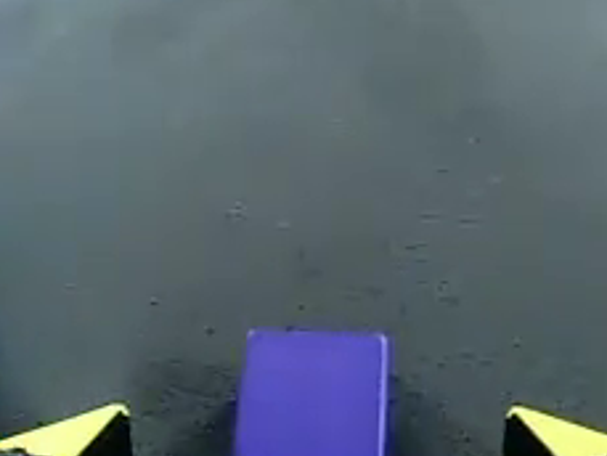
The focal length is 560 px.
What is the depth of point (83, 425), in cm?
9.4
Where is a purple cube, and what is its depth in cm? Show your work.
Pixel: (314, 404)
Endpoints: (238, 404), (389, 412)
Size in pixels = √((389 − 238)² + (412 − 404)²) = 151 px
Physical size ≈ 3.0 cm
Distance from the camera = focal length × physical size ÷ size in pixels = 560 × 3.0 ÷ 151 = 11.1 cm
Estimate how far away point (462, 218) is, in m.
0.154
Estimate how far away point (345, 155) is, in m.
0.171
